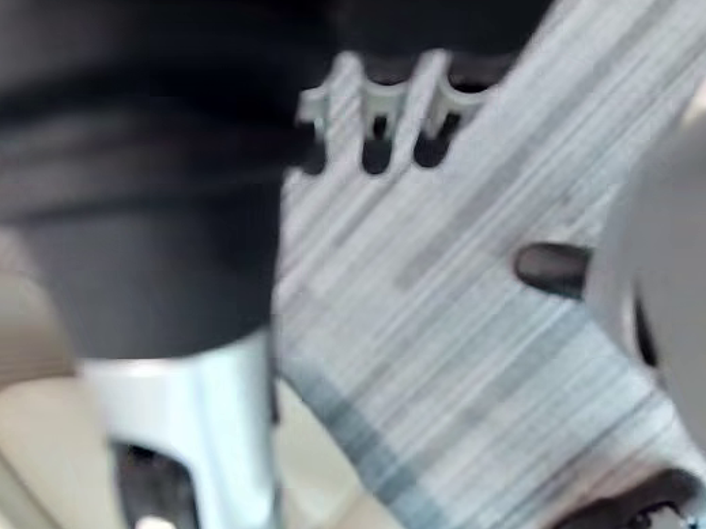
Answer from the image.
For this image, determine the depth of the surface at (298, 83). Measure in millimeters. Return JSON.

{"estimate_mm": 62}

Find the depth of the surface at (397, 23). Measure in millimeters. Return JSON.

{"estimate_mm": 83}

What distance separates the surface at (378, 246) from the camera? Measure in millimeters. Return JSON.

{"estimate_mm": 683}

